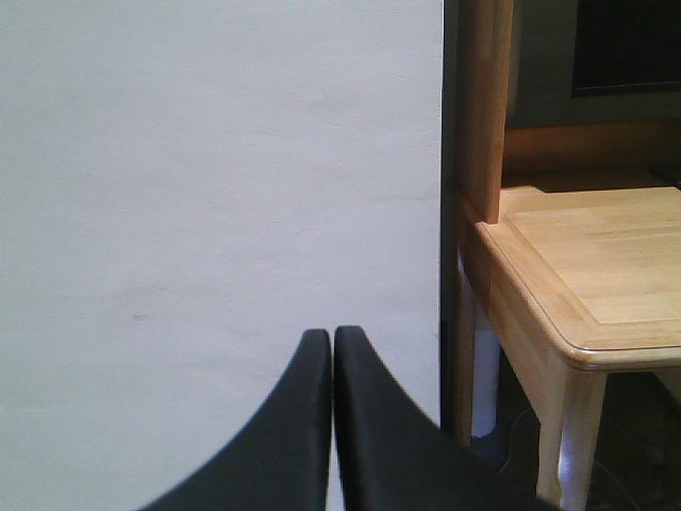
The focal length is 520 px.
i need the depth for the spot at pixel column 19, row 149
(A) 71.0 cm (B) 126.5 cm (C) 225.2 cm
A
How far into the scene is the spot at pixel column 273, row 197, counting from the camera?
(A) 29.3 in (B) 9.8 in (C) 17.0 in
A
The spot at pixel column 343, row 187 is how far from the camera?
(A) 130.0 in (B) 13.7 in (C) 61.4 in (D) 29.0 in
D
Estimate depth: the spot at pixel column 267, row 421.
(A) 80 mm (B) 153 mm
A
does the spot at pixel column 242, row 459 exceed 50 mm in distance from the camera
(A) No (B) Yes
B
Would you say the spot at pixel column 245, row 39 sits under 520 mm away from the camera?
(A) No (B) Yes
A
